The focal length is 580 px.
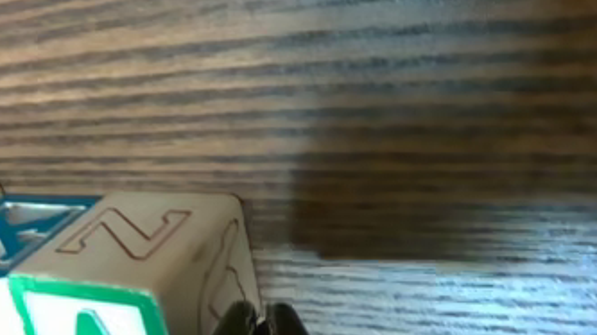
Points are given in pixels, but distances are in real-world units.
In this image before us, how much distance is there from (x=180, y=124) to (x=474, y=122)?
0.05m

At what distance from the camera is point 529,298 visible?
0.10 metres

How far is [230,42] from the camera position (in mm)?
96

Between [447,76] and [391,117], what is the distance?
1.1 centimetres

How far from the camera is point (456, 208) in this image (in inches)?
3.82

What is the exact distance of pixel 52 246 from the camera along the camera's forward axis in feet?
0.33

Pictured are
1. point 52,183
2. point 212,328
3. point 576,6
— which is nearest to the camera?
point 576,6

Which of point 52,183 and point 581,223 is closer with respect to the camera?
point 581,223

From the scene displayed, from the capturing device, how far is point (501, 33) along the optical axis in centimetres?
8.3

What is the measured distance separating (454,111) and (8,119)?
0.297ft

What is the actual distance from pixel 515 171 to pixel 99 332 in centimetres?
6.9

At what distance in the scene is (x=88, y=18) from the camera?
103 mm

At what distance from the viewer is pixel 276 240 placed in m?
0.11

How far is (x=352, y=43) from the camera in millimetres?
90

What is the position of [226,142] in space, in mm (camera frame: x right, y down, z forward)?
(-13, -5, 105)

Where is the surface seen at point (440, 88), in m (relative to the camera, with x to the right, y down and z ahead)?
(0.021, -0.012, 0.089)

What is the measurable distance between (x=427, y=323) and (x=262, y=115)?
48 mm

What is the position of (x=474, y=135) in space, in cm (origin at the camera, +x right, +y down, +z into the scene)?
(2.7, -0.5, 9.1)

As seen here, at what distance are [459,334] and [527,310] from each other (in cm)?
1.3

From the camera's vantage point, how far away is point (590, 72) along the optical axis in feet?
0.27

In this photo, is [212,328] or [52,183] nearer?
[212,328]

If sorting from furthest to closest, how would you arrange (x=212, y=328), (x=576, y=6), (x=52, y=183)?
(x=52, y=183)
(x=212, y=328)
(x=576, y=6)
